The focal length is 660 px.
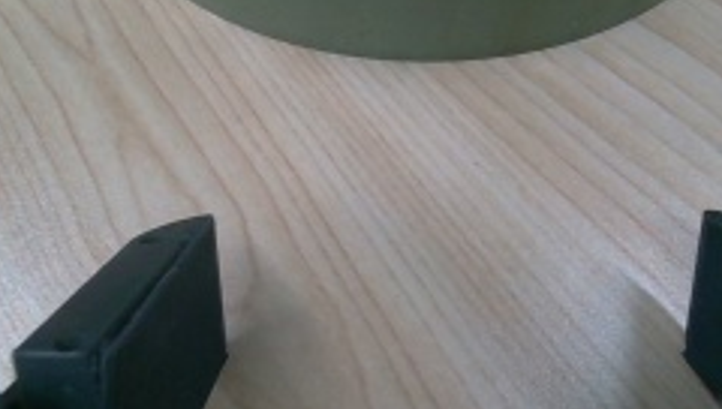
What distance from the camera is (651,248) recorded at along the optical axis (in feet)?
0.357

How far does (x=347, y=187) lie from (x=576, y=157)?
0.042 meters

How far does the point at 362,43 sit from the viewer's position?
0.129 m

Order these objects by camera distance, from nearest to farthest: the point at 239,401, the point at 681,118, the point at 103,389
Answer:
the point at 103,389
the point at 239,401
the point at 681,118

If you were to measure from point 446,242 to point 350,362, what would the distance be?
2.6 centimetres

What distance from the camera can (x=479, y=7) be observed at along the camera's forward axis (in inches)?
4.67

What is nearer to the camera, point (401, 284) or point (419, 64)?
point (401, 284)

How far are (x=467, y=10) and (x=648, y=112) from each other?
0.040 meters

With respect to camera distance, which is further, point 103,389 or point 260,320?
point 260,320

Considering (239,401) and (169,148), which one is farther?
(169,148)

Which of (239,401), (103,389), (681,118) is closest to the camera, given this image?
(103,389)

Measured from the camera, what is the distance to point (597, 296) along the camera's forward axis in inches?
4.14

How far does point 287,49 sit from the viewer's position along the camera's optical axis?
13.5 centimetres

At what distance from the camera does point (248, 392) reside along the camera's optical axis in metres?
0.101

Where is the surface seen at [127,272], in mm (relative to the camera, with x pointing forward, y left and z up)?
(74, 25, -7)

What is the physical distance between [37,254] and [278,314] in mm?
43

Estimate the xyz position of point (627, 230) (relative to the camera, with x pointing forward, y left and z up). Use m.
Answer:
(0.111, -0.046, -0.004)

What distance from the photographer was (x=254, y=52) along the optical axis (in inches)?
5.33

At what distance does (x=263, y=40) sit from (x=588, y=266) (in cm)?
7.9

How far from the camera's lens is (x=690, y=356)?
0.099 meters

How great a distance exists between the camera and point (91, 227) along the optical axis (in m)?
0.117

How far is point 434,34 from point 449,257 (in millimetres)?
44

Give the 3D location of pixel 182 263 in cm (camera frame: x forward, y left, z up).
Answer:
(7.7, 2.1, -0.7)
